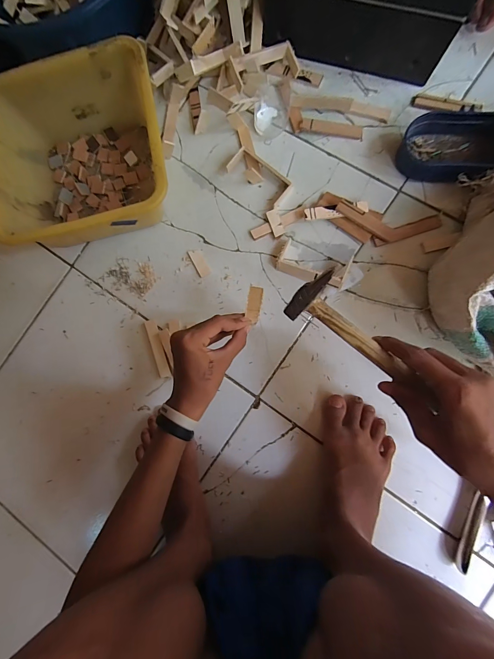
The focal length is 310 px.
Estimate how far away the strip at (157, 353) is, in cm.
52.2
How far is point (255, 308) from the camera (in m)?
0.404
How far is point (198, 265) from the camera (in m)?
0.525
